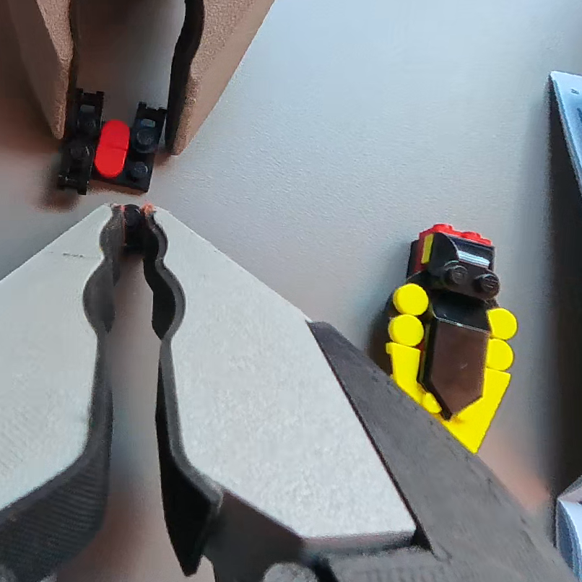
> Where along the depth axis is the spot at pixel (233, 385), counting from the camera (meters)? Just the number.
0.085
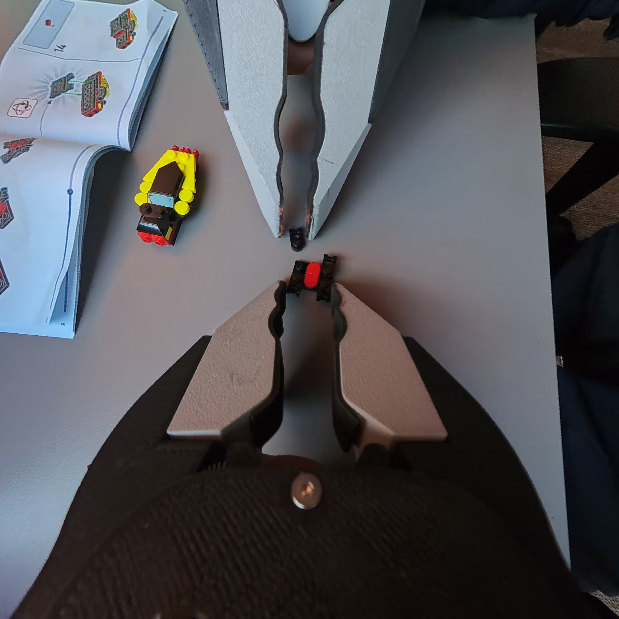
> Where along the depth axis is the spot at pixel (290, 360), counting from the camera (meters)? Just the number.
0.146
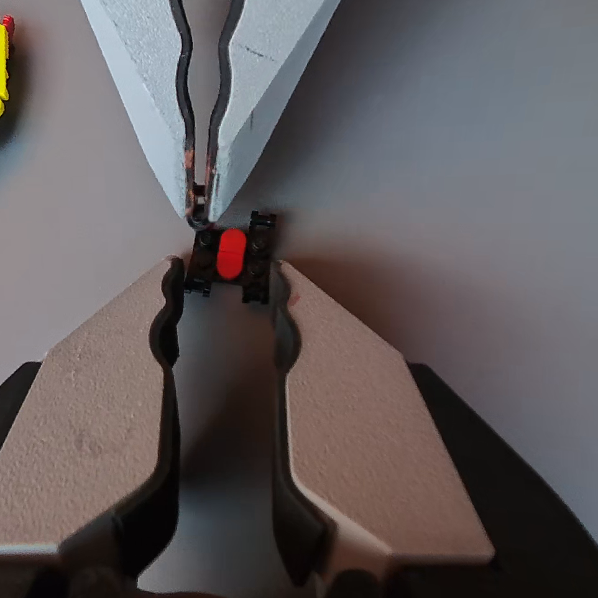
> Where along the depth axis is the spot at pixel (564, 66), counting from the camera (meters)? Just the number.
0.195
